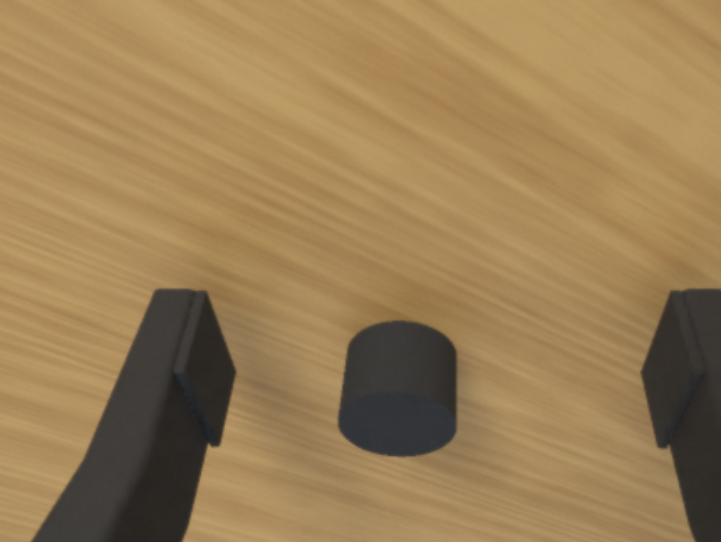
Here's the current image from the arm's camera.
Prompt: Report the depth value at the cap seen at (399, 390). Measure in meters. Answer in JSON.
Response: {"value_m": 0.124}

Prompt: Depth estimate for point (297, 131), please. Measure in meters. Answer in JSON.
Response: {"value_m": 0.106}

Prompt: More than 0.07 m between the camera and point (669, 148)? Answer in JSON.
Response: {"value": true}

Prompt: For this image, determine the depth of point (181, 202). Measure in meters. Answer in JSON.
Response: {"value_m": 0.119}

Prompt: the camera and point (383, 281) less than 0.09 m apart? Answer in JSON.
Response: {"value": false}

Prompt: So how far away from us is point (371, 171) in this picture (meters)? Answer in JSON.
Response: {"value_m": 0.110}

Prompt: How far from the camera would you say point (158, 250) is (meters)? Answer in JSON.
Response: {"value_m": 0.127}

